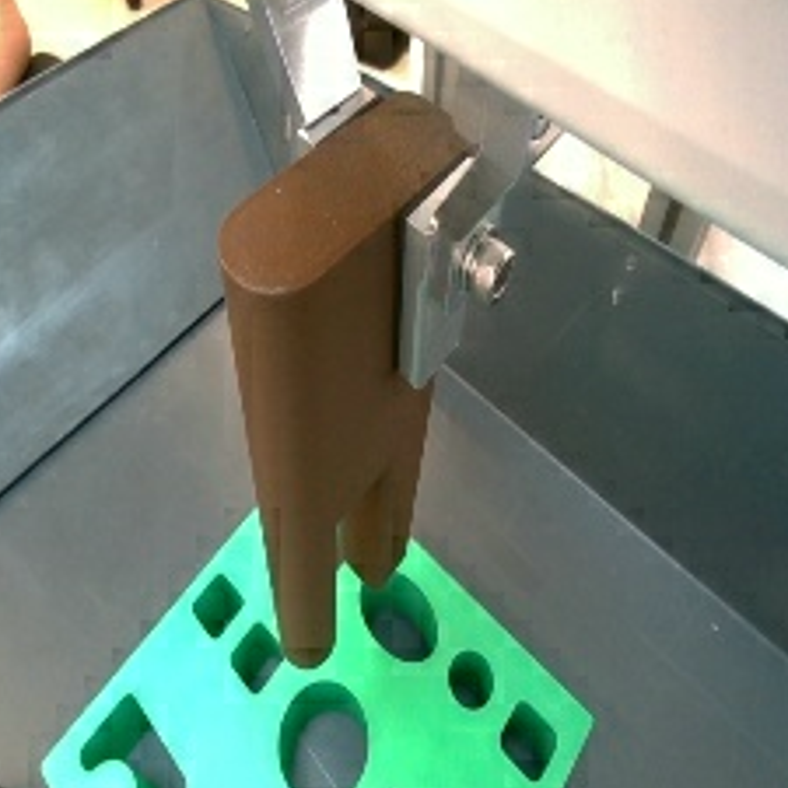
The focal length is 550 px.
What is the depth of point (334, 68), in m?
0.125
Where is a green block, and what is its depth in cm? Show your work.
Position in the image: (478, 730)
Endpoints: (103, 693), (565, 693)
Size in the image = 565 − 103 = 462 px
Physical size ≈ 28.2 cm
Distance = focal length × physical size / size in the image = 550 × 28.2 / 462 = 33.6 cm
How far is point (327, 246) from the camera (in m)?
0.108
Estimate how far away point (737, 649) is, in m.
0.377
